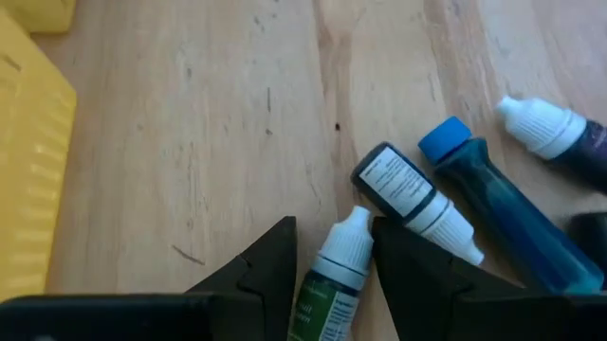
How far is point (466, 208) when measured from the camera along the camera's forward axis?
0.103 metres

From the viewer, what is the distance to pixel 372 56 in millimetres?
117

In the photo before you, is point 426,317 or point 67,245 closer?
point 426,317

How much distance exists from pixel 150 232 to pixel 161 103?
1.71 inches

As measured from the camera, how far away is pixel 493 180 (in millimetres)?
93

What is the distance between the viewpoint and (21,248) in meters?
0.088

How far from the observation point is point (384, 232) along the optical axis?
92 millimetres

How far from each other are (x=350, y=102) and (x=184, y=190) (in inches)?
2.41

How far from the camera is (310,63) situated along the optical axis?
0.382ft

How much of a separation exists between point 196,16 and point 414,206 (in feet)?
0.360

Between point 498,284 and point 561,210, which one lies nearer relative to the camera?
point 498,284

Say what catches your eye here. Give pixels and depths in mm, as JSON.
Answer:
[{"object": "white cap", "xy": [334, 275], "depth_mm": 81}]

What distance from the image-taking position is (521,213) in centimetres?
9.0

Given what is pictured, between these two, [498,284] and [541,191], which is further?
[541,191]

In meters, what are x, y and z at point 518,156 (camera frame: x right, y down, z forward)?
(0.075, -0.006, 0.107)

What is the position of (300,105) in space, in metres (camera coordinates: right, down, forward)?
(-0.002, -0.023, 0.104)

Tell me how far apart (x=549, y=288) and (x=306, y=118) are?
0.288 feet

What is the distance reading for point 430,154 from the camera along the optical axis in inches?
3.91
